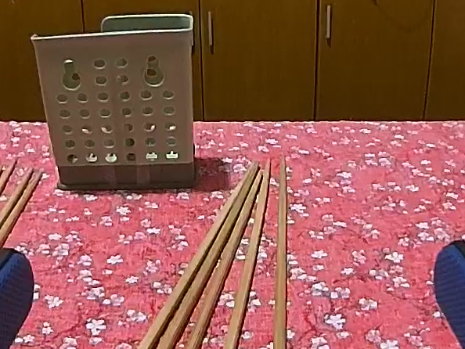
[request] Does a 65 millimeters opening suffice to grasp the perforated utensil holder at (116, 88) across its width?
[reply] no
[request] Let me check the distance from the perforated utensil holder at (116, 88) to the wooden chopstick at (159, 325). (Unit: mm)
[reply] Straight line: 197 millimeters.
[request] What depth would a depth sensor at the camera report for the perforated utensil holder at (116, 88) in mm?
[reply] Estimated at 386 millimeters.
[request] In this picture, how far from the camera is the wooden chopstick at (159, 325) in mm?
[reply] Maybe 263 millimeters.
